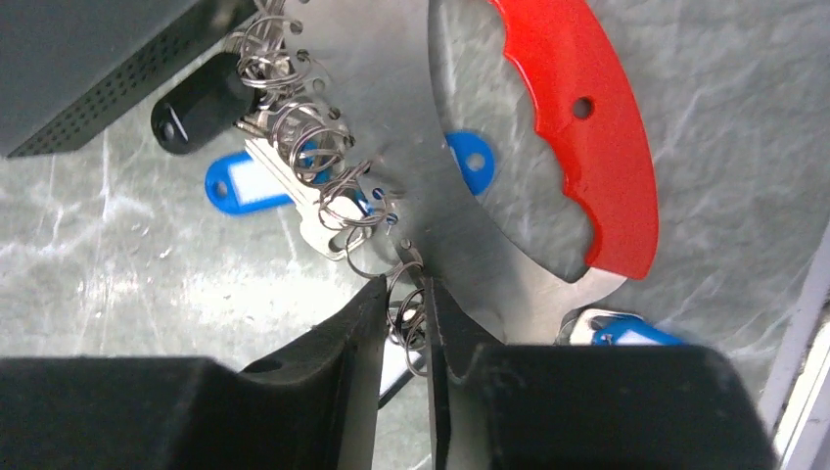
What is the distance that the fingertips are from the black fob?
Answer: 9.5 cm
